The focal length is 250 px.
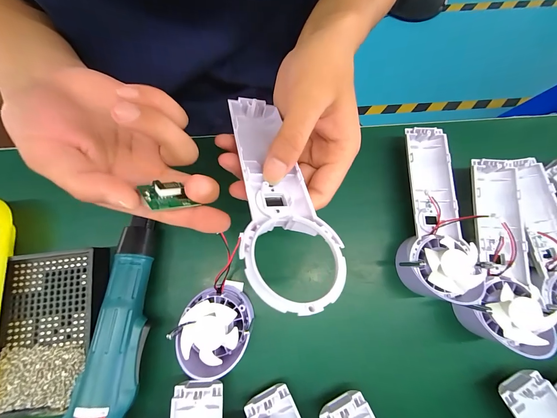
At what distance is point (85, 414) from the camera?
188 millimetres

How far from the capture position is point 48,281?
242 millimetres

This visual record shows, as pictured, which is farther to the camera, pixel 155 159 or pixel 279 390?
pixel 279 390

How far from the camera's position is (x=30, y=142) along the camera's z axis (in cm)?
14.1

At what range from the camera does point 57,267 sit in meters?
0.245

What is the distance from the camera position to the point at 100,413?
7.48 inches

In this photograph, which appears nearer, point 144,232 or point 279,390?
point 279,390

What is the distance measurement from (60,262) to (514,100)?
5.135 feet

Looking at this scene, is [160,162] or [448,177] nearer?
[160,162]

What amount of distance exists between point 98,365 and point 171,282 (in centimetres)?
8.4

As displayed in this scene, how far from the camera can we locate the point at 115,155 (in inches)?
6.70

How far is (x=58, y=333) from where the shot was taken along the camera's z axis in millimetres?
232

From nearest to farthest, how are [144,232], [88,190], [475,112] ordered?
[88,190] < [144,232] < [475,112]

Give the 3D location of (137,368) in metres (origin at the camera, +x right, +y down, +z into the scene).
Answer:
(-0.120, 0.135, 0.212)

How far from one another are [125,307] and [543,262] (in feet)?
1.291

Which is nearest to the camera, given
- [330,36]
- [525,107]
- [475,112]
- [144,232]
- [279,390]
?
[330,36]

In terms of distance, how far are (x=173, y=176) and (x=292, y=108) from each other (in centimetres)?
9.8

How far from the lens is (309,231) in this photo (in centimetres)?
16.1

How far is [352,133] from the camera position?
176mm

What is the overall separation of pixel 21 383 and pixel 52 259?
10.5 cm

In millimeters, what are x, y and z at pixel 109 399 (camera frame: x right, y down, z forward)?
(-134, 151, 198)

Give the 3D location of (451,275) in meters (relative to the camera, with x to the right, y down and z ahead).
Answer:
(0.149, 0.057, 0.214)

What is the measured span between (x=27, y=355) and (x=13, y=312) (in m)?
0.042
